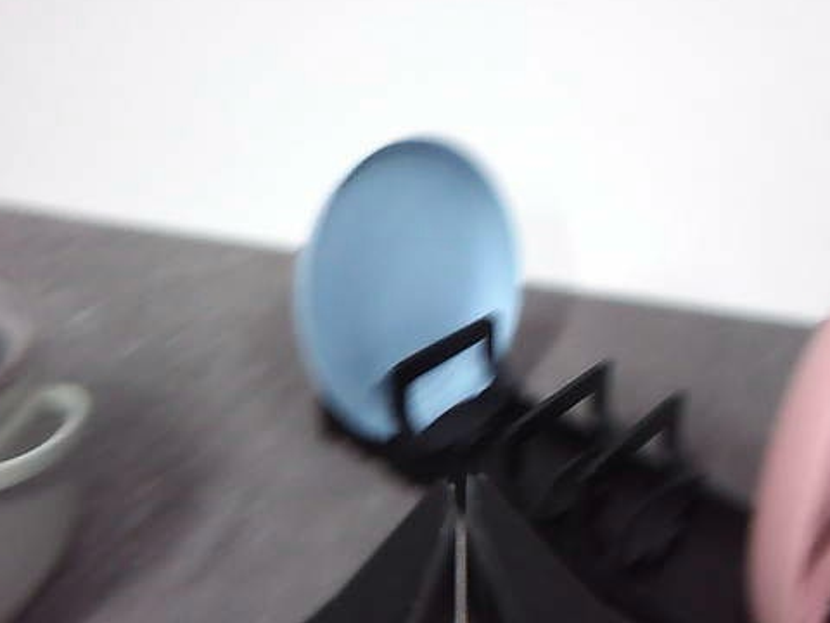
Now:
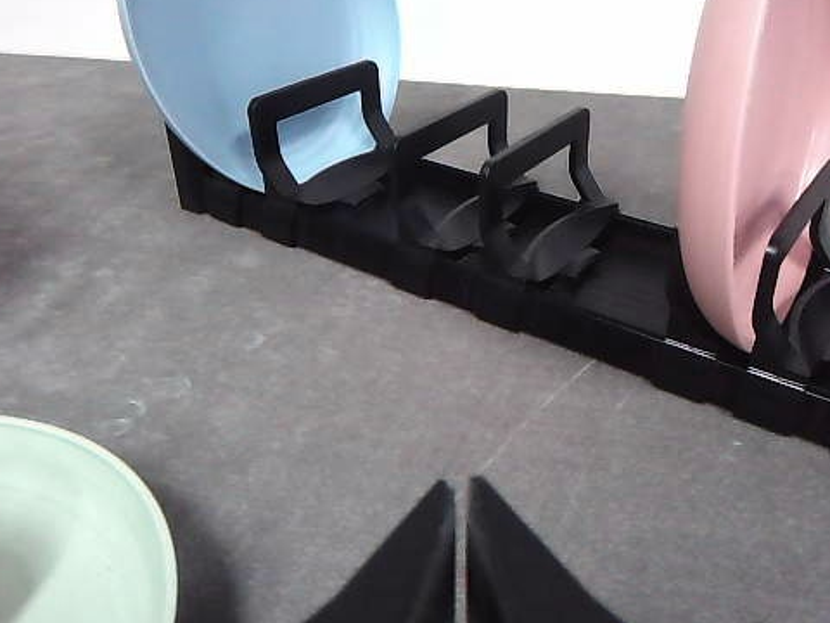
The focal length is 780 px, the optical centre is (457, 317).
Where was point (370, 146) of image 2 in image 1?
[482, 385]
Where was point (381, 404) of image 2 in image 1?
out of view
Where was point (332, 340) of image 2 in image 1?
hidden
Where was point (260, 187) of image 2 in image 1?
[386, 439]
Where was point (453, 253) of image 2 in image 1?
[554, 520]
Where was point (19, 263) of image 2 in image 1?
[188, 493]
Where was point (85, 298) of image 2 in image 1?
[240, 539]
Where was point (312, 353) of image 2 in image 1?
hidden
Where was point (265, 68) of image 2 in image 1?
[399, 325]
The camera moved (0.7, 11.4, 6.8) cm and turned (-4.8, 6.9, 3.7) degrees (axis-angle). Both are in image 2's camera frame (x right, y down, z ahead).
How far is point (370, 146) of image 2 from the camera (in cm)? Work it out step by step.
Same point in image 1: (482, 385)
Lens distortion: small
Corrected for the turn = (482, 385) rotated by (4.8, -6.9, -3.7) degrees = (390, 321)
Parallax in y = 321 - 146 = 175 px
Pixels from centre = 321 - 317 = 4 px
Depth = (focal length * move down - pixels from centre * move ahead) / parallax = (780 * 11.4 - 4 * 6.8) / 175 = (8892 - 27.2) / 175 = 8864.8 / 175 = 50.7 cm
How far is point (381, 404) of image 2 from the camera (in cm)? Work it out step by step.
Same point in image 1: out of view, so can't triangulate
Depth: about 33.1 cm
